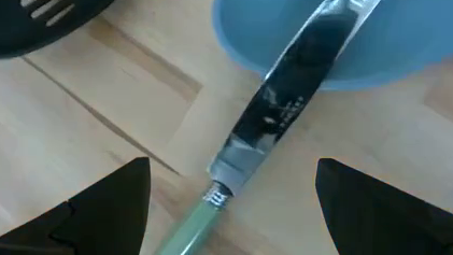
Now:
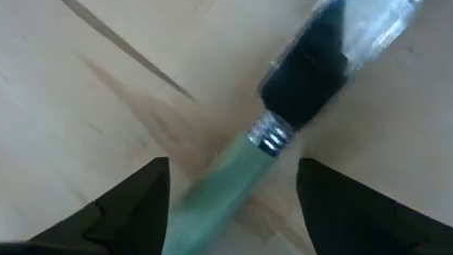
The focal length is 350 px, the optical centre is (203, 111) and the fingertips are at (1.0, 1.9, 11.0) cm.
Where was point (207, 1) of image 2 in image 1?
[183, 113]
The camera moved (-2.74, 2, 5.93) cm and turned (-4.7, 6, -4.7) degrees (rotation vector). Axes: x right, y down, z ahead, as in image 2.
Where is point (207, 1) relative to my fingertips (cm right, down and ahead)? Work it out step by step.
Same point in image 1: (183, 113)
Lens distortion: small
Without the rotation = (183, 113) rotated by (4.7, -6, 4.7) degrees = (147, 81)
Shift in y = 81 - 1 = 80 px
Pixels from centre = 81 - 111 = -30 px
Depth = (focal length · move down - pixels from centre · move ahead) / shift = (350 · 2 - (-30) · 5.93) / 80 = (700 - (-177.9)) / 80 = 877.9 / 80 = 11.0 cm
Right of the camera = (x - centre x) · depth / focal length = (207 - 203) · 11.0 / 350 = 0.1 cm
Down from the camera = (y - centre y) · depth / focal length = (1 - 111) · 11.0 / 350 = -3.5 cm
Offset = (right, down, depth) - fingertips = (0.1, -3.5, 11.0) - (1.0, 1.9, 11.0) = (-0.9, -5.4, 0.0) cm
Between the fingers? no
